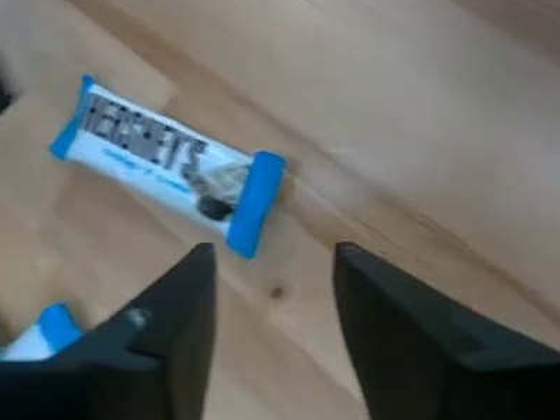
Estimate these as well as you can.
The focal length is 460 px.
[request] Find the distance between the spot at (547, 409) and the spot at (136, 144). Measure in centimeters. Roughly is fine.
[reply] 14 centimeters
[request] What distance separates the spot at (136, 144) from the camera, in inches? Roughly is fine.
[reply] 6 inches
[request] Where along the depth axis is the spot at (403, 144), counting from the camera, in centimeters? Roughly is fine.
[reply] 14 centimeters
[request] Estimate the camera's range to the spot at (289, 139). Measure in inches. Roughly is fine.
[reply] 6 inches
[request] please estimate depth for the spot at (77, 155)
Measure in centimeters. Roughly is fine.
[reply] 16 centimeters
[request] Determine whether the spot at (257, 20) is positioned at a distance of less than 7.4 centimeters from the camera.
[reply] no
